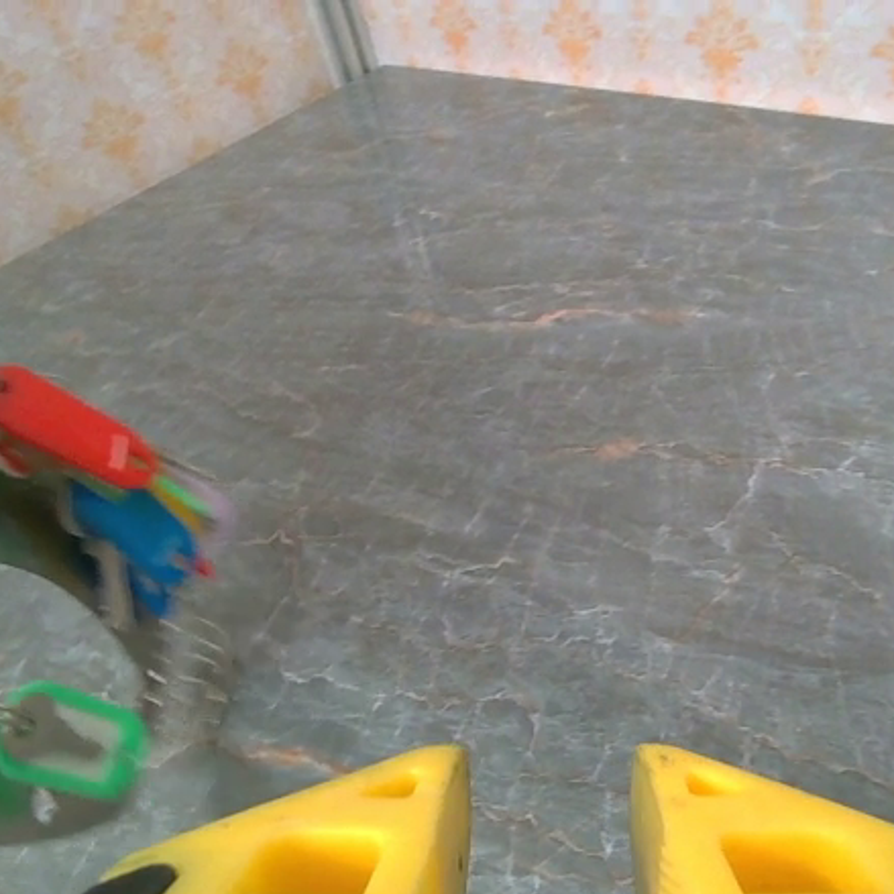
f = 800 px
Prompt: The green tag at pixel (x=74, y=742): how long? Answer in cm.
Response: I'd guess 3.3 cm.

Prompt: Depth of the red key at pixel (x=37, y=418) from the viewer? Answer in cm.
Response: That's 20.5 cm.

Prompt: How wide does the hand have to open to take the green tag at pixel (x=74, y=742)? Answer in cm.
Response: Best guess: 2.3 cm.

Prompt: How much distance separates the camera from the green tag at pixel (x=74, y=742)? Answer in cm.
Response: Maybe 18.9 cm.

